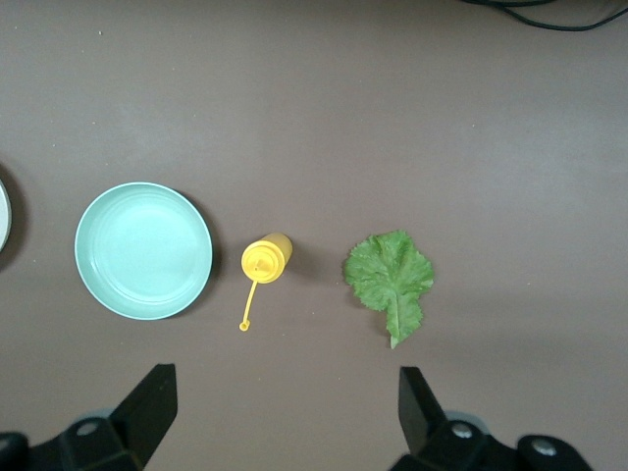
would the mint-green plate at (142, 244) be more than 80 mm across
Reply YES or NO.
YES
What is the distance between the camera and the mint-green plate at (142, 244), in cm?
about 55.8 cm
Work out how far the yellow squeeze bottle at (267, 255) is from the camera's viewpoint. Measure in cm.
about 40.8 cm
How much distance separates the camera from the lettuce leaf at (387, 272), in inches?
about 21.7 in
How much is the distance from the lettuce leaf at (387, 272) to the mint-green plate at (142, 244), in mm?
about 360 mm
